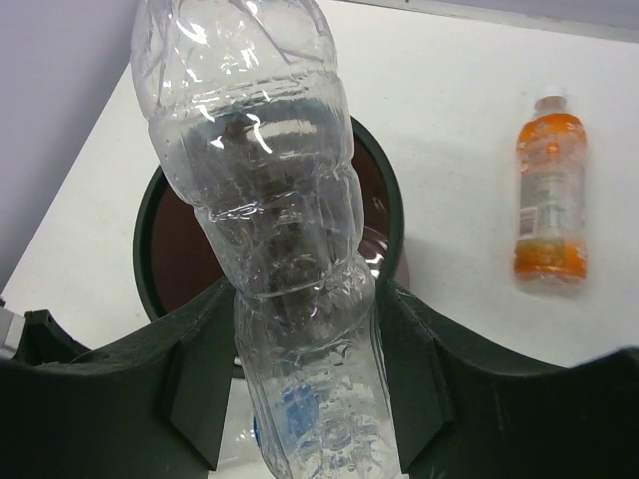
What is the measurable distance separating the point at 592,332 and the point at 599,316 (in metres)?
0.018

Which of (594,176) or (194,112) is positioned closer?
(194,112)

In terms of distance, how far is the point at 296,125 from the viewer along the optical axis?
0.412 ft

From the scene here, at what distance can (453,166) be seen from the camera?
1.569 feet

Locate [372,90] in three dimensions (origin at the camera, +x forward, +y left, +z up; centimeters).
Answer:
(54.2, -7.7, 20.5)

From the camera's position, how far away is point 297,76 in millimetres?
128

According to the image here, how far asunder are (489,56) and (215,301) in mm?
525

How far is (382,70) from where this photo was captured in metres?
0.546

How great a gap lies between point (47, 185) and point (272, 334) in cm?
75.6

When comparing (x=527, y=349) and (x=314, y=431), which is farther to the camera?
(x=527, y=349)

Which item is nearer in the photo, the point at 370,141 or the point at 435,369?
the point at 435,369

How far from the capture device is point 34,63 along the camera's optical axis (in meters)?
0.622

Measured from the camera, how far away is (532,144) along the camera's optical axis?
1.328 feet

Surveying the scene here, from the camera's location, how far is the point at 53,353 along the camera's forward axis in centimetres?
35.4

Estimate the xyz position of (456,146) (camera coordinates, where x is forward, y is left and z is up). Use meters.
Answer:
(0.483, -0.172, 0.114)

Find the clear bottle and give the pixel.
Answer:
[270, 199]

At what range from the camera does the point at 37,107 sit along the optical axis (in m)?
0.648

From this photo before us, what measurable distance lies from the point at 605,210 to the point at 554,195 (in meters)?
0.084
